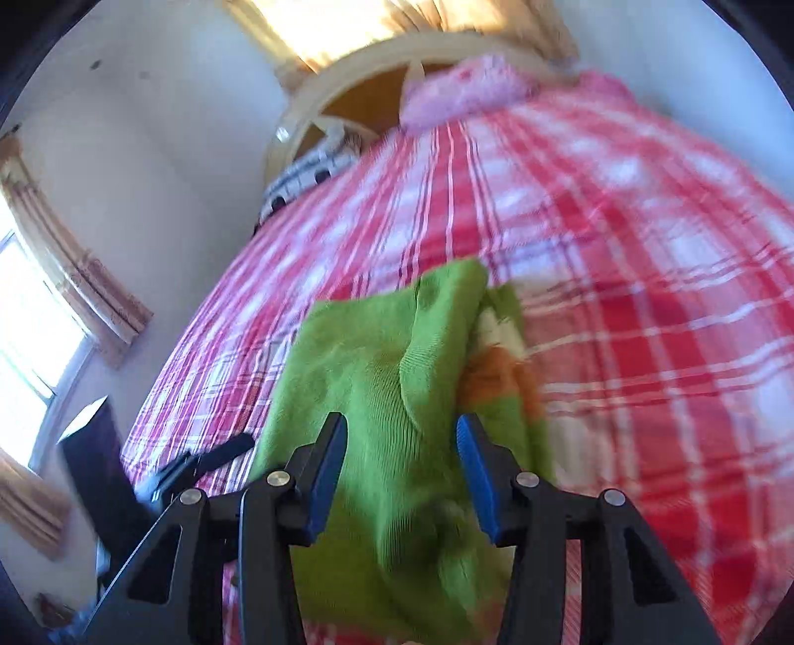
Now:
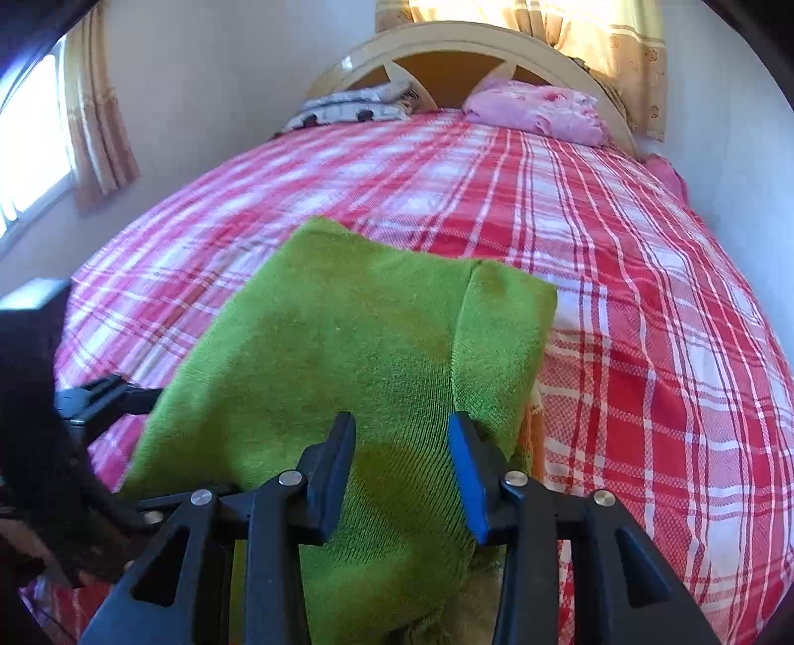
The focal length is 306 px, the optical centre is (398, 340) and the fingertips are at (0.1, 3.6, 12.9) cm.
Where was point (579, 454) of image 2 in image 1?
[593, 386]
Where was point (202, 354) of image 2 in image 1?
[267, 439]
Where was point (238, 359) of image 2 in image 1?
[290, 434]
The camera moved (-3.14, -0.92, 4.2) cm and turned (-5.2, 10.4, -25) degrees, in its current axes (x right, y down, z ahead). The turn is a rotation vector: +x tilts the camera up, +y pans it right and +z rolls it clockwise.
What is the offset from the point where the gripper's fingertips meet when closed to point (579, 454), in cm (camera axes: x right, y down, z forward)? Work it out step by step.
Same point in image 1: (593, 386)
Lens distortion: too large to triangulate
Depth by eye: about 14.2 cm
Right of the camera: about 10.2 cm
Down from the camera: about 6.4 cm
From the fingertips = (right, down, depth) - fingertips = (10.2, 6.4, 14.2) - (0.1, 3.6, 12.9) = (10.1, 2.8, 1.3) cm
Would the fingertips close on that exact spot? no
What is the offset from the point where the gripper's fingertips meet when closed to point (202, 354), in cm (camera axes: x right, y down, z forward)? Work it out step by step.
Same point in image 1: (267, 439)
Lens distortion: too large to triangulate
Depth by eye: about 15.2 cm
Right of the camera: about -11.5 cm
Down from the camera: about 0.8 cm
From the fingertips = (right, down, depth) - fingertips = (-11.5, 0.8, 15.2) - (0.1, 3.6, 12.9) = (-11.6, -2.8, 2.3) cm
Would the fingertips close on that exact spot? no
